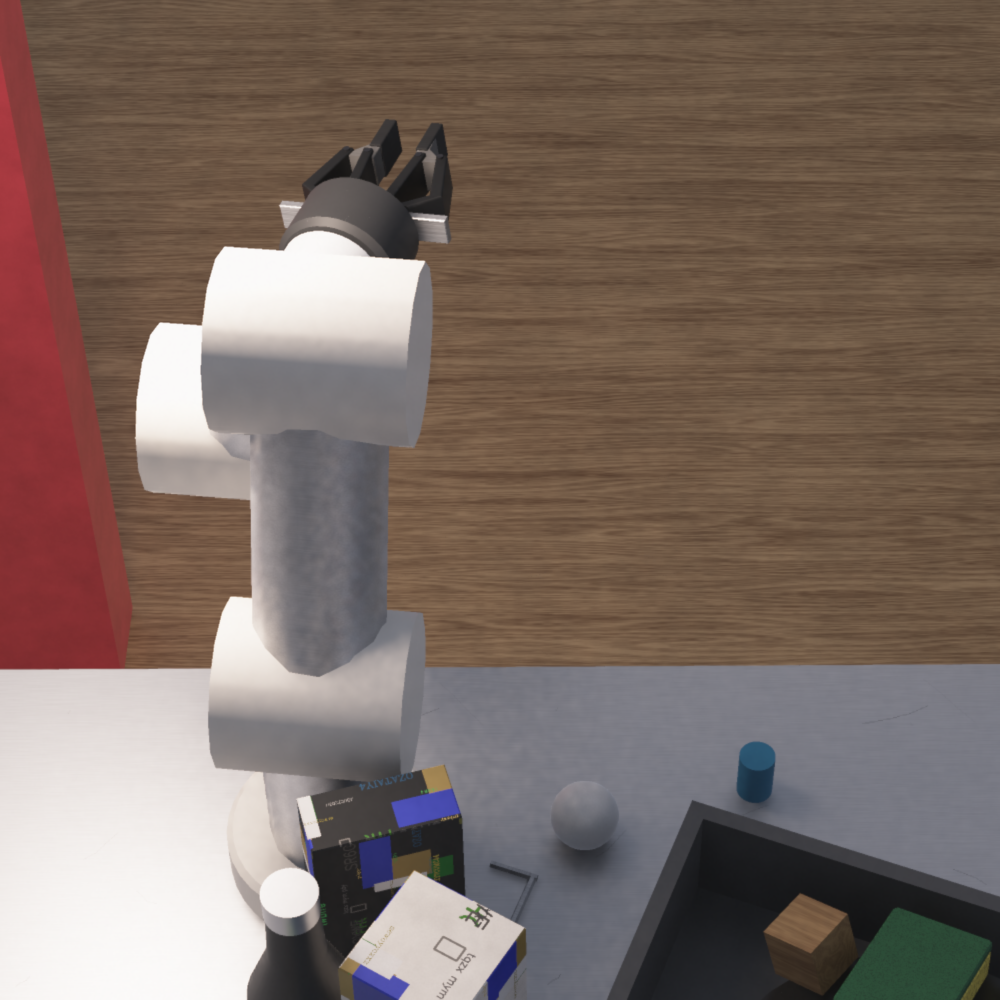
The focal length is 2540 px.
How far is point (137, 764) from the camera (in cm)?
164.1
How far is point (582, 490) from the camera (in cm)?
295.9
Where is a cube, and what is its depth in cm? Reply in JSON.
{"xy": [811, 944], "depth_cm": 144.9}
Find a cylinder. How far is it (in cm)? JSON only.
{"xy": [755, 772], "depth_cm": 159.0}
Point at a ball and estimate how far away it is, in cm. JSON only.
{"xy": [584, 815], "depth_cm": 156.2}
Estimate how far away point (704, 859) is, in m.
1.544
